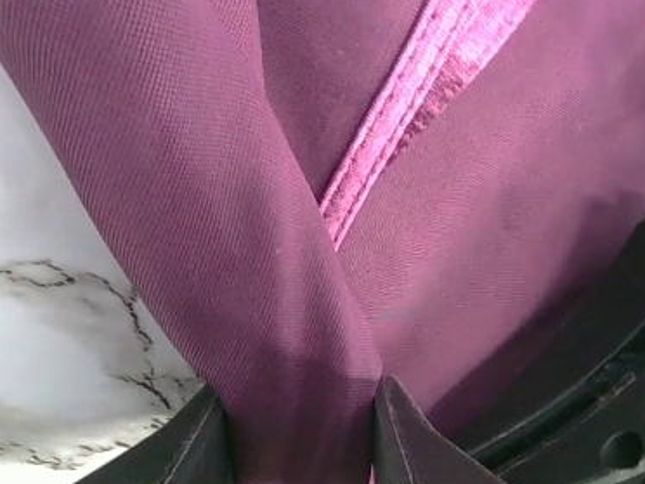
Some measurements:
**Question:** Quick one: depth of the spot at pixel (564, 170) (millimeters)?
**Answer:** 177 millimeters

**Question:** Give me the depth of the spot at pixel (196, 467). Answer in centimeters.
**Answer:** 9.9 centimeters

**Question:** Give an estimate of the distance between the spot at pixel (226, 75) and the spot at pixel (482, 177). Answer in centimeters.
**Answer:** 7.6 centimeters

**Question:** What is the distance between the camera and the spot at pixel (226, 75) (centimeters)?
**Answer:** 11.0 centimeters

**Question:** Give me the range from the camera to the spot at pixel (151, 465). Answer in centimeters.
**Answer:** 9.2 centimeters

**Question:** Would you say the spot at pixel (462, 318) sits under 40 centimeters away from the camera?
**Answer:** Yes

